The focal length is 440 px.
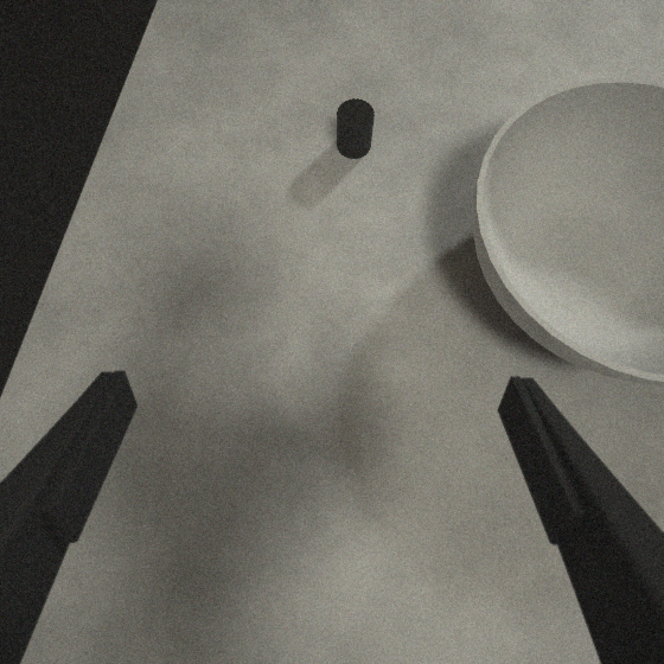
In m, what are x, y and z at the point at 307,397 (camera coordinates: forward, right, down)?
(0.236, -0.013, 0.035)

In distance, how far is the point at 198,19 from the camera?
0.317 metres

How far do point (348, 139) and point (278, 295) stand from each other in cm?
10.4

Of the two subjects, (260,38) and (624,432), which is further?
(260,38)

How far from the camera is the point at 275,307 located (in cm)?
25.1

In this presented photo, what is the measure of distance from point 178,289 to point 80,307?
2.22 inches

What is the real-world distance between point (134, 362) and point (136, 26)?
1408 mm

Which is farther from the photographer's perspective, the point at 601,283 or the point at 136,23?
the point at 136,23

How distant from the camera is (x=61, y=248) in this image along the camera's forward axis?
0.263 meters

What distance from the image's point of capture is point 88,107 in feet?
3.813

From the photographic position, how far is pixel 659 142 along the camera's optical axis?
244 mm

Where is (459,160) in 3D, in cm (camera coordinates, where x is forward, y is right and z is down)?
(28.0, 8.1, -10.9)

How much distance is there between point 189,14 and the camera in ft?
1.045

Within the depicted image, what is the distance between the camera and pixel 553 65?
0.303 metres

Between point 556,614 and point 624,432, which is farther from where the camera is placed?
point 624,432

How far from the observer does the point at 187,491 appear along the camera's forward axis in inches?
8.74

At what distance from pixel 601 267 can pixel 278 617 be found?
0.253 m
